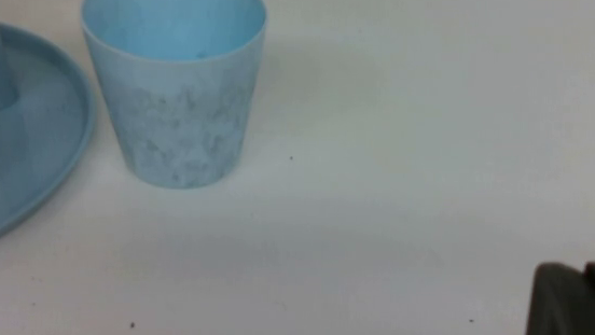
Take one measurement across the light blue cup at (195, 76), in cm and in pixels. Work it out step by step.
Physical size ≈ 6.6 cm
Edges: (97, 76), (257, 76)
Size in pixels = 257 - 97 = 160 px
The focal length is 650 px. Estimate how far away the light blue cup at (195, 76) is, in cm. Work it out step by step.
Depth = focal length * physical size / size in pixels = 650 * 6.6 / 160 = 26.8 cm
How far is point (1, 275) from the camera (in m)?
0.273
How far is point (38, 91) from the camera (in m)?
0.359
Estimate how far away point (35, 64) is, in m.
0.376
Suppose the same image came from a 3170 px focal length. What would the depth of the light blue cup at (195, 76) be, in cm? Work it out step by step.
Depth = focal length * physical size / size in pixels = 3170 * 6.6 / 160 = 130.8 cm
